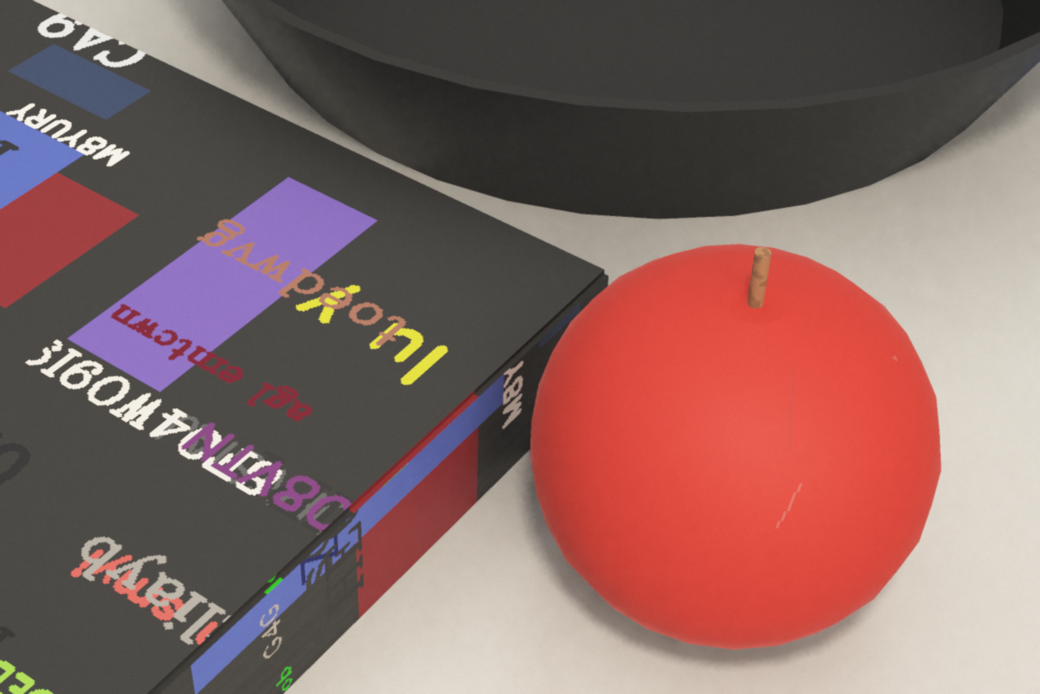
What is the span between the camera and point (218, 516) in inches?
11.42

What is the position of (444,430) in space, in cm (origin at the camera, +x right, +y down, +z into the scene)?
(-1.3, 1.4, 30.7)

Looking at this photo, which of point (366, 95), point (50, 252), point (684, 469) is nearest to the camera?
point (684, 469)

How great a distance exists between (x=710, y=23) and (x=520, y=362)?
0.155m

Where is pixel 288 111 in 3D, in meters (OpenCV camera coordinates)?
(-0.053, -0.054, 0.419)

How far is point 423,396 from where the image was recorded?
311 mm

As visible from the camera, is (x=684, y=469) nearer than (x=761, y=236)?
Yes

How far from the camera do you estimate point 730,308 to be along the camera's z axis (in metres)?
0.279

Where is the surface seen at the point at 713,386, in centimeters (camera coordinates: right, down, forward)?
(2.9, 0.6, 27.1)

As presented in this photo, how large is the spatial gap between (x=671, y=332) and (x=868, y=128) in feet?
0.359

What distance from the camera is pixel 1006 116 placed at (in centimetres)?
42.6

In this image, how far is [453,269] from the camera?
1.104 feet

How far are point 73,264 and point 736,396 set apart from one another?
0.133 meters

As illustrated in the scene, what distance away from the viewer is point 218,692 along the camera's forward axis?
0.919 ft

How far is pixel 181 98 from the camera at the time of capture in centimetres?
37.4

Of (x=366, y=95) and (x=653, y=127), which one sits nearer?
(x=653, y=127)

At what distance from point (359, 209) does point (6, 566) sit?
0.103 metres

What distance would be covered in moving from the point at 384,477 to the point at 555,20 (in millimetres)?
179

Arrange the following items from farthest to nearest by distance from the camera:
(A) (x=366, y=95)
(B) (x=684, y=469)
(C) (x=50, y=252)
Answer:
1. (A) (x=366, y=95)
2. (C) (x=50, y=252)
3. (B) (x=684, y=469)

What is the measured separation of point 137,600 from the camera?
277mm

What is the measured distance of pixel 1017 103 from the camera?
16.95 inches

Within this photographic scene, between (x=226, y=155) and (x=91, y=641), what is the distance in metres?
0.121
